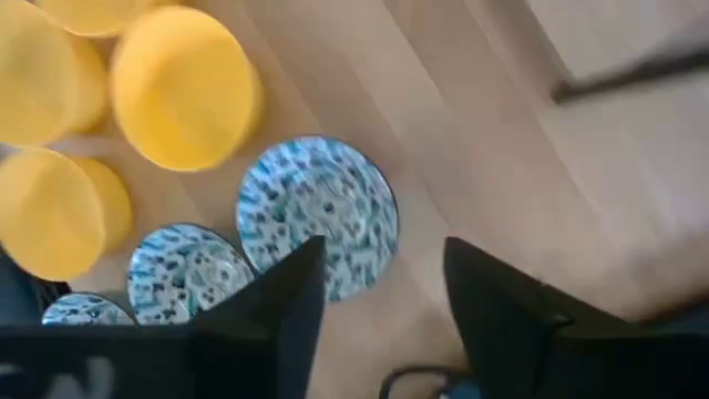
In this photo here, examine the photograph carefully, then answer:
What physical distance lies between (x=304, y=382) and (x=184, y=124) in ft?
0.88

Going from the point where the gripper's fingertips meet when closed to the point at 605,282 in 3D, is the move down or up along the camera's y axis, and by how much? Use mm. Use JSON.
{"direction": "down", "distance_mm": 41}

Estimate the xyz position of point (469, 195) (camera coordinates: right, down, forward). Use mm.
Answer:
(87, -2, 266)

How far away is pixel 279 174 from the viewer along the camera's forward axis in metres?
0.25

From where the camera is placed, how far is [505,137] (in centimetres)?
25.7

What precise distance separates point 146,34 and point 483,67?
0.25 metres

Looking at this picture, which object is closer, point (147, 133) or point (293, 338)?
point (293, 338)

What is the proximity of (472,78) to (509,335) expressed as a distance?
226 mm

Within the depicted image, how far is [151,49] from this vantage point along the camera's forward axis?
27.4 cm

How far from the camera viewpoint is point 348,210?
254 millimetres

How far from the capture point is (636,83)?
22.1 centimetres

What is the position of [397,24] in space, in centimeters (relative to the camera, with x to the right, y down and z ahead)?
(3.4, -12.9, 26.6)

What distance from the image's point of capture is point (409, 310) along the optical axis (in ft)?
0.93

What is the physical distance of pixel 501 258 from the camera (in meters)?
0.27

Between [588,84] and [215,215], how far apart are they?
30.3 centimetres

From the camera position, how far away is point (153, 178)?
327 millimetres

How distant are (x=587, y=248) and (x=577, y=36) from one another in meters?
0.14

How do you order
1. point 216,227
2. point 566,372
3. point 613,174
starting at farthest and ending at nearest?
point 216,227
point 613,174
point 566,372

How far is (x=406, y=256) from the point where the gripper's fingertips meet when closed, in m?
0.18

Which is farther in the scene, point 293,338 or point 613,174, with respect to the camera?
point 613,174

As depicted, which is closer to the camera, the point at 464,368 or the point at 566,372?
the point at 566,372

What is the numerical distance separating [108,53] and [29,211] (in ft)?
0.56

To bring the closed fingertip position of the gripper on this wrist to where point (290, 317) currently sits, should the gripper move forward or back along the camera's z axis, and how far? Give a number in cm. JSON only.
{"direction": "back", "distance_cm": 4.6}

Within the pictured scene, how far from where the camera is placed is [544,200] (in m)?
0.26

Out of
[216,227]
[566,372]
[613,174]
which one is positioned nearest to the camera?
[566,372]

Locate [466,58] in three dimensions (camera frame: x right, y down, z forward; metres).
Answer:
(0.083, -0.101, 0.257)

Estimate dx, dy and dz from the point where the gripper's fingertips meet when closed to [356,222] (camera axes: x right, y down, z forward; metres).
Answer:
(-0.008, -0.002, 0.145)
